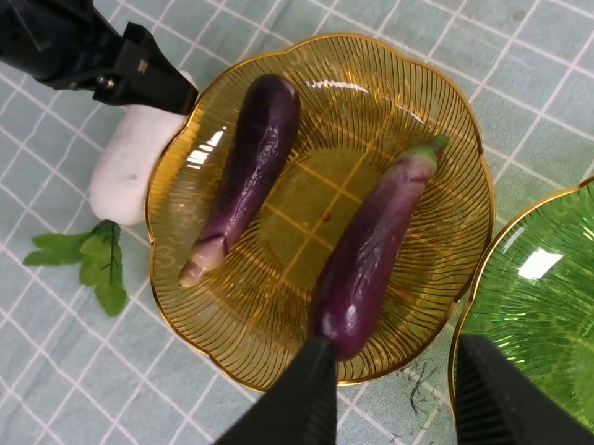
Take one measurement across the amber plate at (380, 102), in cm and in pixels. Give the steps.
Actual span ≈ 24.4 cm
Opposite edges: (220, 368), (419, 61)
Apparent span = √((419 - 220)² + (368 - 61)²) = 366 px
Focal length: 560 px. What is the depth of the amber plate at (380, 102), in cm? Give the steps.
Depth = focal length · actual span / apparent span = 560 · 24.4 / 366 = 37.3 cm
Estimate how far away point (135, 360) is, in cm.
42.8
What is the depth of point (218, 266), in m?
0.419
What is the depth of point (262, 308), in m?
0.408
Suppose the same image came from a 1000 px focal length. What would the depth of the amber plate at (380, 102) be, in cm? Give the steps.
Depth = focal length · actual span / apparent span = 1000 · 24.4 / 366 = 66.7 cm
